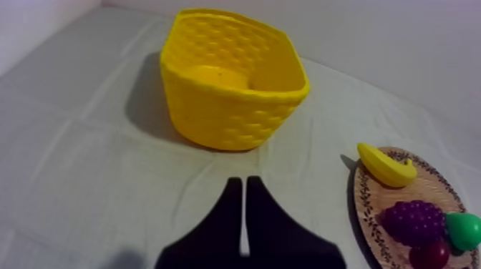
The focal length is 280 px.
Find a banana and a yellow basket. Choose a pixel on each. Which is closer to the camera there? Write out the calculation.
Banana: at (396, 174), depth ≈ 39.6 cm
Yellow basket: at (212, 104), depth ≈ 30.0 cm
Compare the depths: 30.0 < 39.6
Closer to the camera: yellow basket
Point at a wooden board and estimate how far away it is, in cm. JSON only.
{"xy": [376, 197], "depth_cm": 38.9}
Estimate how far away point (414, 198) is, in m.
0.419
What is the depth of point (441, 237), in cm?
32.2
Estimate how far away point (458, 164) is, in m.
0.567
